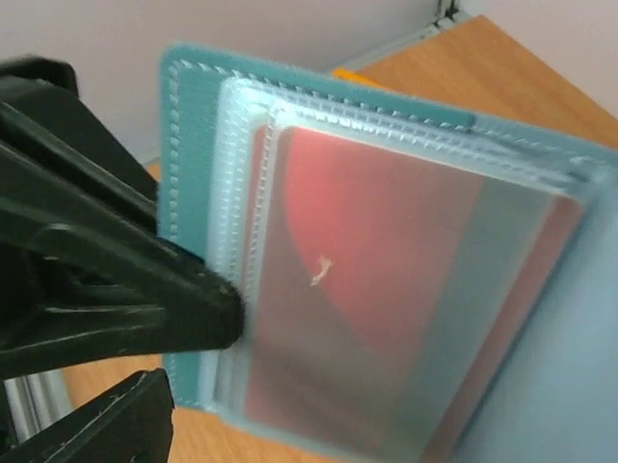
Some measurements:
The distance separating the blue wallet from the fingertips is 45 millimeters.
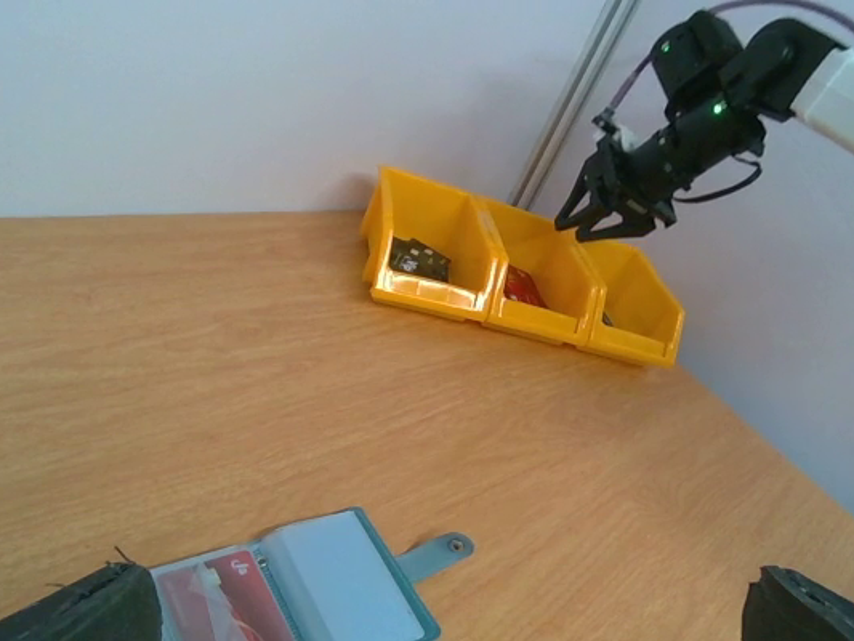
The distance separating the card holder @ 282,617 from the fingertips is 284 millimeters.
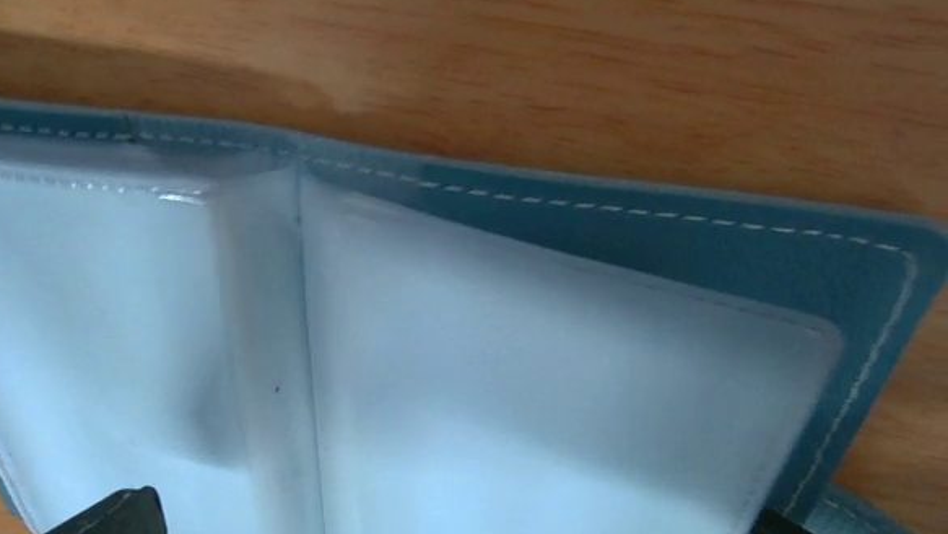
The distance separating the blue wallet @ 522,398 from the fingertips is 29 millimeters.
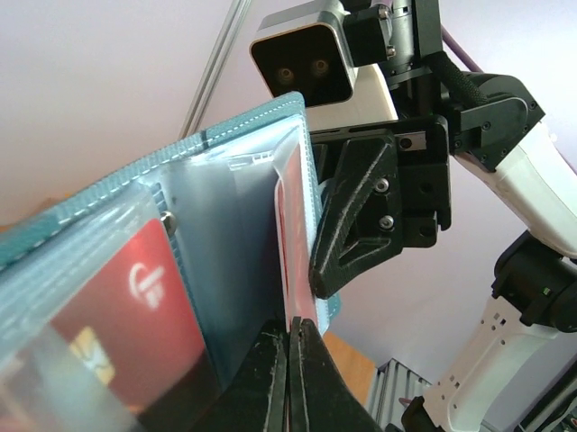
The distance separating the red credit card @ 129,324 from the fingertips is 41 millimeters.
